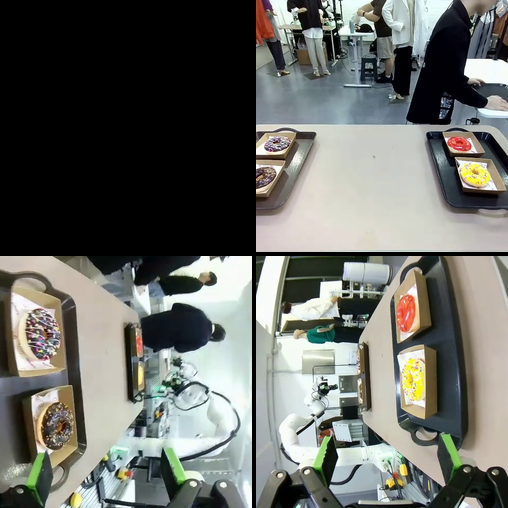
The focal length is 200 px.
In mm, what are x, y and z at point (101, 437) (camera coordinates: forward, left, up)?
(652, 80, -182)

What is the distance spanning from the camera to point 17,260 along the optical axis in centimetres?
29.8

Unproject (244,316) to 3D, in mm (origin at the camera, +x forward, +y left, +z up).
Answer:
(3732, -2562, 1418)

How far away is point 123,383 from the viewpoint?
0.888 metres

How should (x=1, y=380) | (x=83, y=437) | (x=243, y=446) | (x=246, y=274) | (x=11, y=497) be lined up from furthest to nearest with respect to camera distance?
(x=243, y=446)
(x=246, y=274)
(x=83, y=437)
(x=1, y=380)
(x=11, y=497)

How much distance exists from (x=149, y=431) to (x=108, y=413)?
2433mm

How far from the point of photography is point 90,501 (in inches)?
33.40

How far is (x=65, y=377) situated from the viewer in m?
0.459

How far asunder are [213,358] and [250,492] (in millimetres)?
3123

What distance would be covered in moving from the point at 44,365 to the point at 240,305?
4.775 m

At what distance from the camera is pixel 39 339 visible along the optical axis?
0.307m

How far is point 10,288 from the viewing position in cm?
28.3

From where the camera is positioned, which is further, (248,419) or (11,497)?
(248,419)

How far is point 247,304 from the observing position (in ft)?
11.447

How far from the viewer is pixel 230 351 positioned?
4464 millimetres

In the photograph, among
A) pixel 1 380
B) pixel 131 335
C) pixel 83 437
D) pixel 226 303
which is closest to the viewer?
pixel 1 380

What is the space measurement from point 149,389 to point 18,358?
253.0cm

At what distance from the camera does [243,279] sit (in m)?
3.392

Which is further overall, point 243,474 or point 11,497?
point 243,474

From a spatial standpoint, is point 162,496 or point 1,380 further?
point 162,496

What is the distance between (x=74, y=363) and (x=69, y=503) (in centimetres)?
55.3

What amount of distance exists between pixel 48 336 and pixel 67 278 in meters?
0.222

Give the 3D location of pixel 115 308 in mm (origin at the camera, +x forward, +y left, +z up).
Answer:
(821, 39, 311)
